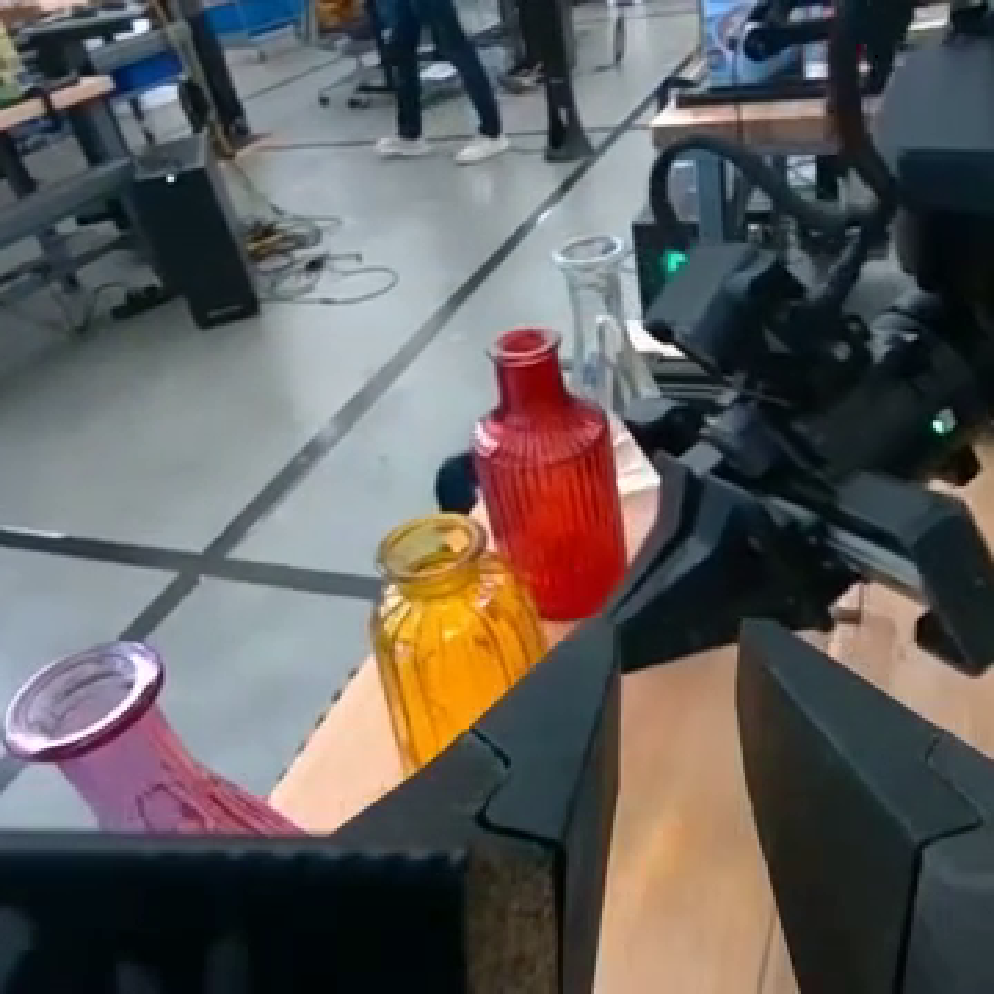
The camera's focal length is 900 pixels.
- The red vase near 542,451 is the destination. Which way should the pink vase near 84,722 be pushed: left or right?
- right
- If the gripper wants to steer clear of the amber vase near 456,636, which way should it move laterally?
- right
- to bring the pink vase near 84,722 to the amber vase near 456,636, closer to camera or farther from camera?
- farther
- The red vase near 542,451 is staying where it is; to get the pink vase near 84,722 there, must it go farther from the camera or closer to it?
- farther
